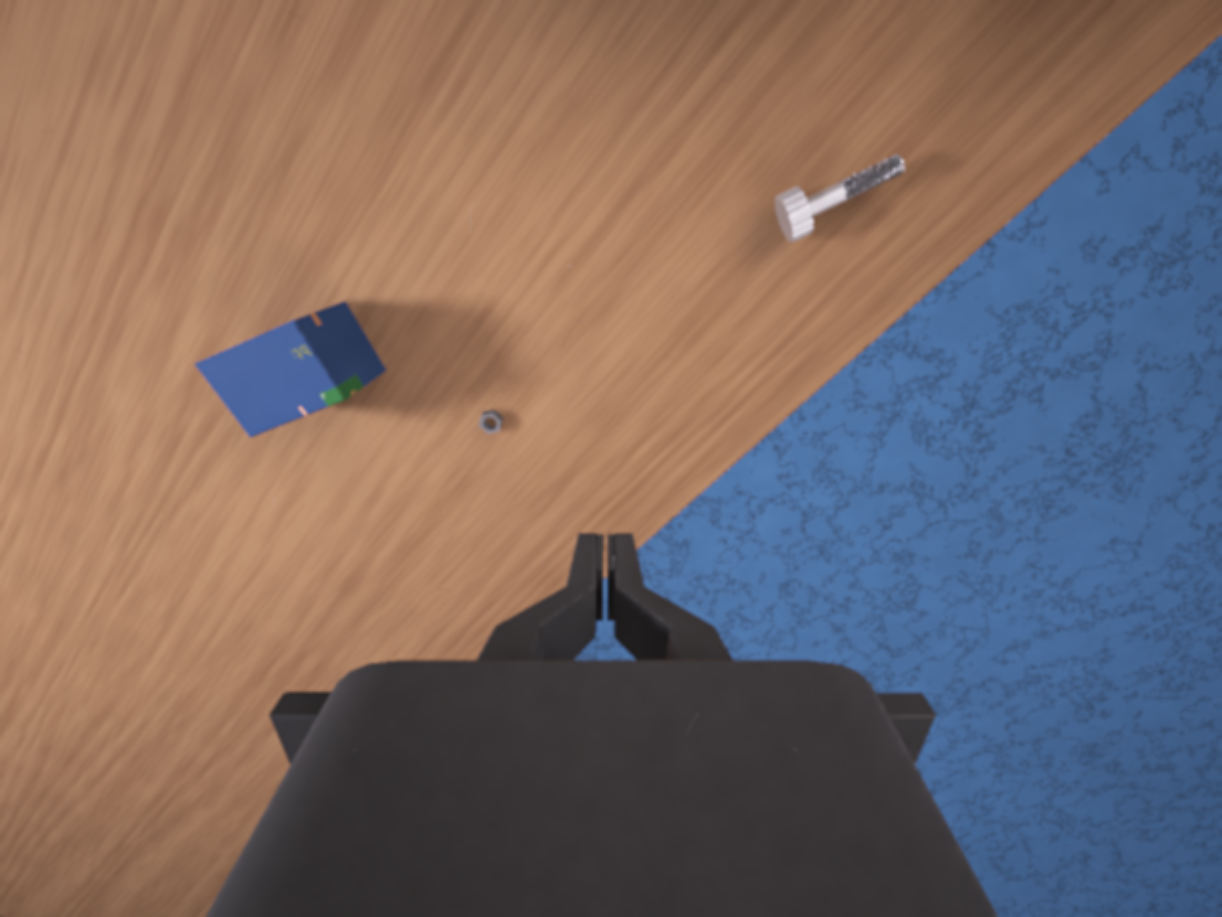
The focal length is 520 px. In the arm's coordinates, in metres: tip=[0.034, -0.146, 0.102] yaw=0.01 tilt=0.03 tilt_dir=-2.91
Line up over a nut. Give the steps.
Nut: pixel (493, 415)
Where the gripper would land: (614, 377)
Gap right in the image ≈ -0.074 m
Gap up in the image ≈ -0.023 m
Image right, in the arm's axes = (cos(yaw), sin(yaw)) = (cos(0.01), sin(0.01)) = (1.000, 0.010)
Image up, in the arm's axes = (-sin(yaw), cos(yaw)) = (-0.010, 1.000)
Move = gap right * image right + gap up * image up = -0.074 * (1.000, 0.010) + (-0.023) * (-0.010, 1.000) = (-0.074, -0.024) m
Goal = tip + move = (0.034, -0.146) + (-0.074, -0.024) = (-0.040, -0.170) m
Distance to move = sqrt((-0.074)^2 + (-0.024)^2) = 0.078 m
Lined up already (within 0.02 m)? 0.078 >= 0.02, so no
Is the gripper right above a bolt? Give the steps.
Bolt: pixel (802, 209)
Where the gripper would land: (614, 377)
Gap right in the image ≈ 0.090 m
Gap up in the image ≈ 0.093 m
Image right, in the arm's axes = (cos(yaw), sin(yaw)) = (cos(0.01), sin(0.01)) = (1.000, 0.010)
Image up, in the arm's axes = (-sin(yaw), cos(yaw)) = (-0.010, 1.000)
Move = gap right * image right + gap up * image up = 0.090 * (1.000, 0.010) + 0.093 * (-0.010, 1.000) = (0.089, 0.094) m
Goal = tip + move = (0.034, -0.146) + (0.089, 0.094) = (0.123, -0.052) m
Distance to move = sqrt(0.089^2 + 0.094^2) = 0.129 m
Lined up (within 0.02 m)? 0.129 >= 0.02, so no
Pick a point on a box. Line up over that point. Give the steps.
Box: pixel (293, 369)
Where the gripper would land: (614, 377)
Gap right in the image ≈ -0.161 m
Gap up in the image ≈ 0.019 m
Image right, in the arm's axes = (cos(yaw), sin(yaw)) = (cos(0.01), sin(0.01)) = (1.000, 0.010)
Image up, in the arm's axes = (-sin(yaw), cos(yaw)) = (-0.010, 1.000)
Move = gap right * image right + gap up * image up = -0.161 * (1.000, 0.010) + 0.019 * (-0.010, 1.000) = (-0.161, 0.017) m
Goal = tip + move = (0.034, -0.146) + (-0.161, 0.017) = (-0.127, -0.129) m
Distance to move = sqrt((-0.161)^2 + 0.017^2) = 0.162 m
Lined up already (within 0.02 m)? 0.162 >= 0.02, so no
